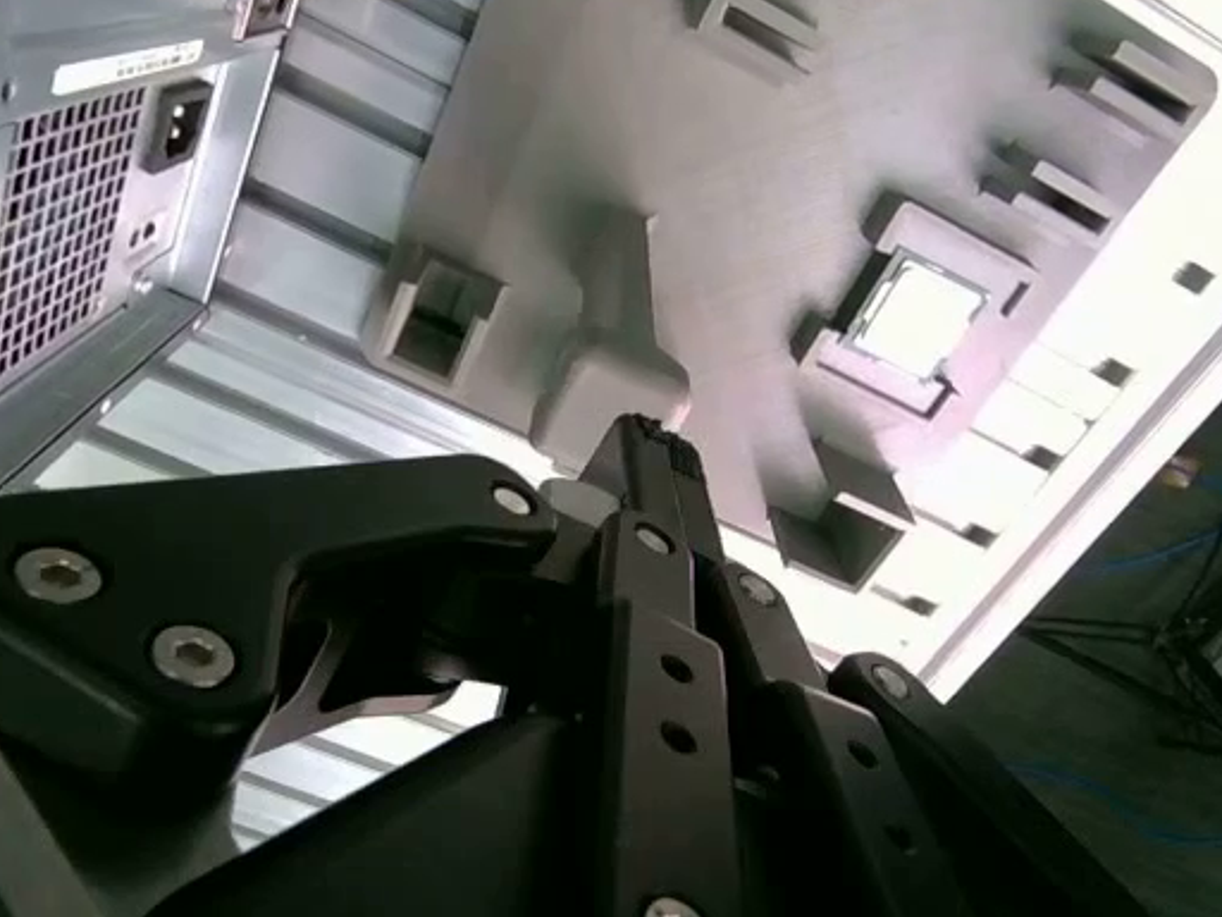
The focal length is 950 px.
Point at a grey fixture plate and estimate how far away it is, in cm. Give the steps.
Location: (593, 101)
Endpoints: (464, 64), (1048, 315)
Size in the image = √((1048 − 464)² + (315 − 64)²) = 636 px
Physical size ≈ 21.5 cm
Depth = focal length × physical size / size in the image = 950 × 21.5 / 636 = 32.1 cm
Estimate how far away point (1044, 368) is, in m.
0.35
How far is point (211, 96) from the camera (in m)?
0.29
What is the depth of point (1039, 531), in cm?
38.5
